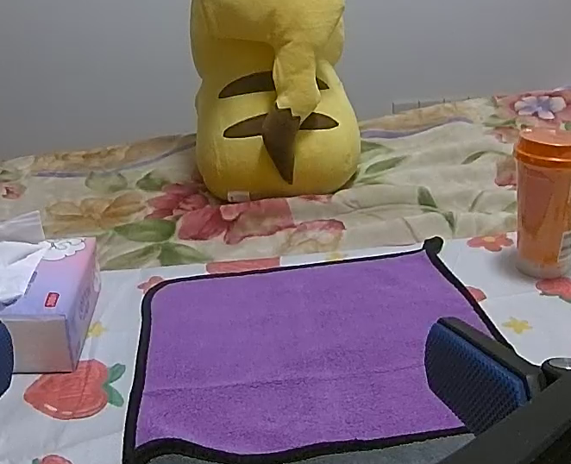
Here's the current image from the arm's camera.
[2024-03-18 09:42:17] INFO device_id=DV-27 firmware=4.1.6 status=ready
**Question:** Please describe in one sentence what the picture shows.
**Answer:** The picture shows a purple cloth with black edging laid on a fruit-patterned sheet, with a tissue box, an orange container and a yellow plush toy around it and parts of a gripper at the edges.

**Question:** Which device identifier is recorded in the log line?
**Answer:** DV-27

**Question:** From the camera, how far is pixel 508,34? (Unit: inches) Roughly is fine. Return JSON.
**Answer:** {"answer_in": 75}

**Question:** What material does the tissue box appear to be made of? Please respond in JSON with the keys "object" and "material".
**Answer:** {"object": "tissue box", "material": "cardboard"}

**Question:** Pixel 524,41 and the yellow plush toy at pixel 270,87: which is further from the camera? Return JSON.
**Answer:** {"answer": "pixel 524,41"}

